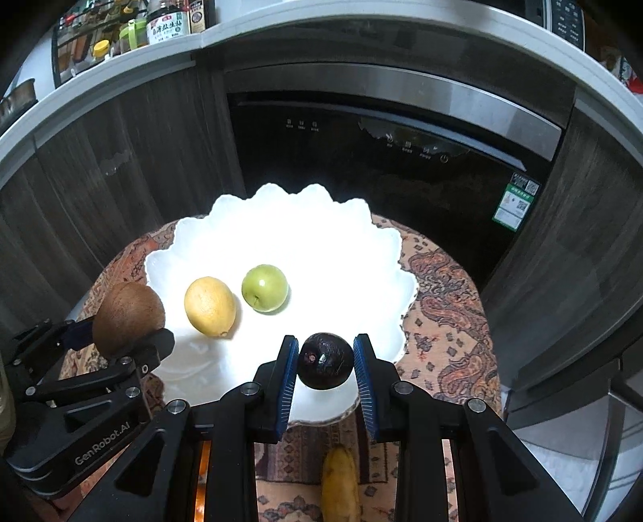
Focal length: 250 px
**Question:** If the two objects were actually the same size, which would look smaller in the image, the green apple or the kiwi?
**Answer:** the green apple

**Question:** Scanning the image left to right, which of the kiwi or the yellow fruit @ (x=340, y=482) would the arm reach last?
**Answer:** the yellow fruit

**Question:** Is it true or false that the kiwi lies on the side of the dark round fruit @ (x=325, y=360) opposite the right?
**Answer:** true

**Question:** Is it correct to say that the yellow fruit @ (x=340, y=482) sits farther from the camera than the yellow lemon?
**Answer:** no

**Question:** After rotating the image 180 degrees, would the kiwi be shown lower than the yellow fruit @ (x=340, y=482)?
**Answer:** yes

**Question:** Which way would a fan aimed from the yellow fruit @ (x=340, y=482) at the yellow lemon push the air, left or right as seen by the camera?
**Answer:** left

